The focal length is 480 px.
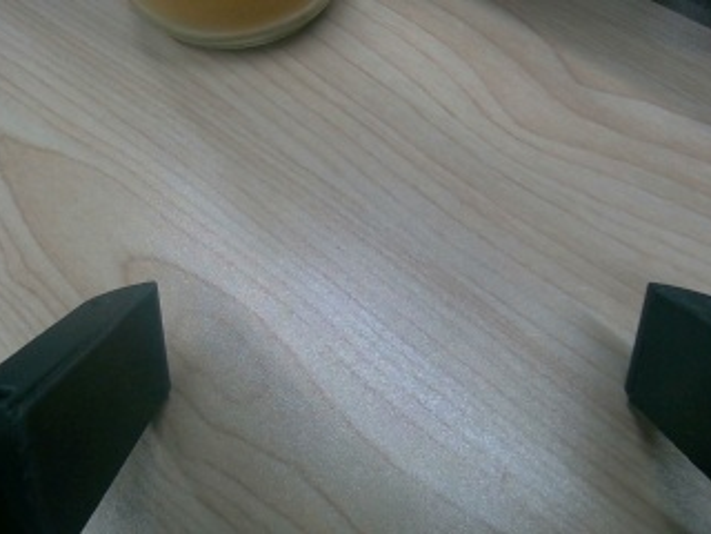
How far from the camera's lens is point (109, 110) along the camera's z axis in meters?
0.140

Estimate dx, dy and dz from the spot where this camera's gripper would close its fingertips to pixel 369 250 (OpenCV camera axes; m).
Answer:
(-0.005, -0.011, 0.005)

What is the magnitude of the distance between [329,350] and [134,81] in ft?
0.343

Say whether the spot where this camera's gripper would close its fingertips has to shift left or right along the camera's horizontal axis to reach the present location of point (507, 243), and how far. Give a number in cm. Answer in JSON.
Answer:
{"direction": "right", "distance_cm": 2.9}

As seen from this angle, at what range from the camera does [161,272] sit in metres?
0.114

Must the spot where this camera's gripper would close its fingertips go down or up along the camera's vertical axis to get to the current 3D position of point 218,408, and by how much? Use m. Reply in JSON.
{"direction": "down", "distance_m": 0.022}

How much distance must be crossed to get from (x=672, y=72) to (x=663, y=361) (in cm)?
11.0

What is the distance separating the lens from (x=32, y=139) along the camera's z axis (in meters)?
0.134

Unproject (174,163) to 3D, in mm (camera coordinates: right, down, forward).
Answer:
(-49, -28, 130)

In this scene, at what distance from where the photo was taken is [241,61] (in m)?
0.149

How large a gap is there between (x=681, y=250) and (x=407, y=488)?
86mm

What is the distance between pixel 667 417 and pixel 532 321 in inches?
1.38

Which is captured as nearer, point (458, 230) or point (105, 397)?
point (105, 397)

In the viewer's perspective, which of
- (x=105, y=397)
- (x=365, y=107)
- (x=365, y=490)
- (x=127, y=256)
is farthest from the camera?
(x=365, y=107)

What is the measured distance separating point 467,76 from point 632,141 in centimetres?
5.0

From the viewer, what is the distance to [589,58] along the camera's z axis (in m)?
0.148

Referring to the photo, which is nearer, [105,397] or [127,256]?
[105,397]

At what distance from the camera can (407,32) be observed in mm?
155

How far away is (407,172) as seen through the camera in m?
0.128

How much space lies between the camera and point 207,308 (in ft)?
0.360

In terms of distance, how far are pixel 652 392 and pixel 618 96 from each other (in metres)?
0.098

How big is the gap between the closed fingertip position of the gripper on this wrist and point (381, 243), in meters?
0.013

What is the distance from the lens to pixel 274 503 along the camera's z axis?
0.297 feet

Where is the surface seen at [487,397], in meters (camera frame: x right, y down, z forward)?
(0.027, 0.027, 0.100)

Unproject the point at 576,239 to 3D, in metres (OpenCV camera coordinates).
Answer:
(0.054, -0.007, 0.118)

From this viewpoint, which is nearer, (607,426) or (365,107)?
(607,426)

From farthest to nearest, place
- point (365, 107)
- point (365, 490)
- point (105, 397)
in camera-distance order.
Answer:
1. point (365, 107)
2. point (365, 490)
3. point (105, 397)
